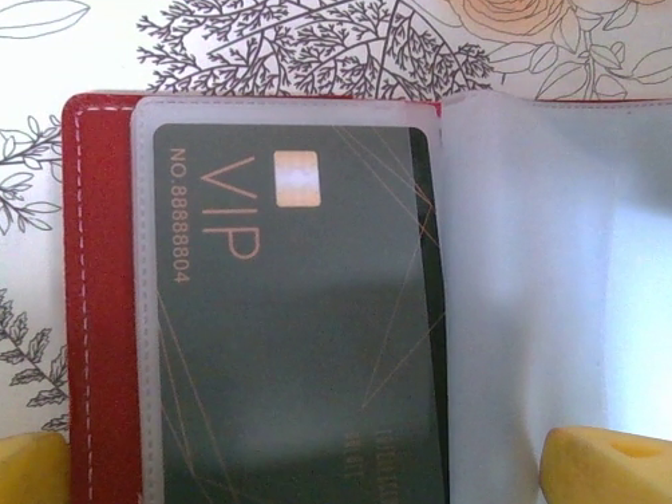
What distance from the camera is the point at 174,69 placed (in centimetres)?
11.0

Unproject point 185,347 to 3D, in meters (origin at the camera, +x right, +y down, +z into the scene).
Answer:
(-0.026, 0.017, 0.089)

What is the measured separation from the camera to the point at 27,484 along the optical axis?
0.075 metres

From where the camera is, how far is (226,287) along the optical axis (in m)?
0.093

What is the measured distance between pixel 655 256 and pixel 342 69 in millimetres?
82

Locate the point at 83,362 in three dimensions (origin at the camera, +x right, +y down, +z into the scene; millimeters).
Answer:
(-44, 19, 89)

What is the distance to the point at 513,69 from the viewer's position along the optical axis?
129 millimetres

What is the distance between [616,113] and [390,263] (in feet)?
0.227

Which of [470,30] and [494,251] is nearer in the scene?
[494,251]

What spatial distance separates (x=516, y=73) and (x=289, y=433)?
0.099 metres

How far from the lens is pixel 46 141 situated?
0.331ft

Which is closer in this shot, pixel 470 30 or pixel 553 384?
pixel 553 384

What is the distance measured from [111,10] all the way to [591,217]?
0.112 m

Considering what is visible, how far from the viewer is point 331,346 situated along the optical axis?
0.095 metres

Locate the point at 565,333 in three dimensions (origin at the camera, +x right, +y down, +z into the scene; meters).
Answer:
(0.047, 0.017, 0.108)

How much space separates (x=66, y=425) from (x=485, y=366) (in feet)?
0.259

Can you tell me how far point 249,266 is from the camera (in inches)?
3.71

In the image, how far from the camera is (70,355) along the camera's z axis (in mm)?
89

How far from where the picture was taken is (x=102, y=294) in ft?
0.298

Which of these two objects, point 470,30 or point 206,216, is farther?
point 470,30

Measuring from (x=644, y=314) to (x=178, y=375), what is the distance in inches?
3.89
